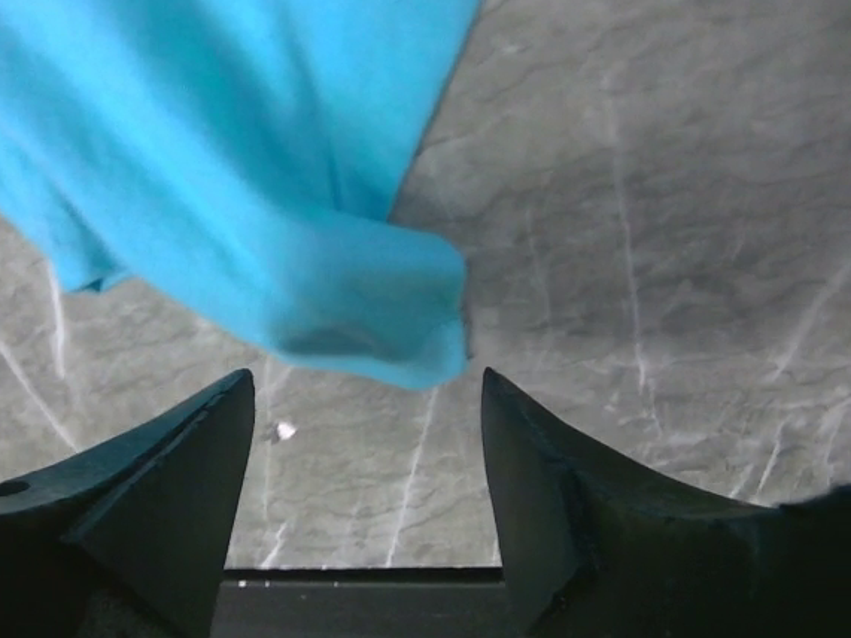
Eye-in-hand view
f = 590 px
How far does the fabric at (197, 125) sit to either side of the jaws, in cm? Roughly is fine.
About 4 cm left.
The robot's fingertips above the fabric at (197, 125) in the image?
No.
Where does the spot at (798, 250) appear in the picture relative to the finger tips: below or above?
The spot at (798, 250) appears above the finger tips in the picture.
